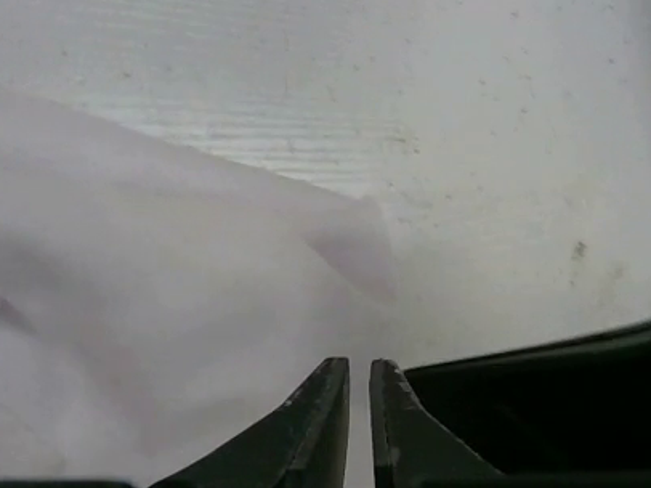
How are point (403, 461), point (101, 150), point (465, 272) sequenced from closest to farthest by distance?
1. point (403, 461)
2. point (101, 150)
3. point (465, 272)

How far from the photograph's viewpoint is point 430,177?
272 millimetres

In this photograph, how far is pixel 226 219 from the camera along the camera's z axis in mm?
226

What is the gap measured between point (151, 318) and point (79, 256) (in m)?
0.028

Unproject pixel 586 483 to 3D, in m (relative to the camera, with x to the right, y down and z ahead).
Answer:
(0.014, 0.013, 0.032)

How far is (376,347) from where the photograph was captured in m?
0.250

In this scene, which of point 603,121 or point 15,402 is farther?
point 603,121

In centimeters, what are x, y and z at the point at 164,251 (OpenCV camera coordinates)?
(-5.2, 0.3, 20.9)

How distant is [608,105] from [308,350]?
22.2 cm

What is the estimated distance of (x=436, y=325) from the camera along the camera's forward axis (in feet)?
0.872

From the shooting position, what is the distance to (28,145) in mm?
201

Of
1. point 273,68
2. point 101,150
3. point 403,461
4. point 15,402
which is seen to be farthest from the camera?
point 273,68

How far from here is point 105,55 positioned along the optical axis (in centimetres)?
21.6

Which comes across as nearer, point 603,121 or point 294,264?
point 294,264

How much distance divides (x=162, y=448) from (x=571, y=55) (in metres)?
0.272

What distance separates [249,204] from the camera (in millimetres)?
232

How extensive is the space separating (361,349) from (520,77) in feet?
0.517

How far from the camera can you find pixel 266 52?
0.243m

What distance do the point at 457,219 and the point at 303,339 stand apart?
93 millimetres

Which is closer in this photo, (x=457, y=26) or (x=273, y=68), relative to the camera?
(x=273, y=68)

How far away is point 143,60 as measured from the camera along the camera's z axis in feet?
0.726

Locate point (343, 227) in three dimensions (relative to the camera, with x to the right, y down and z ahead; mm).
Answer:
(8, -6, 250)
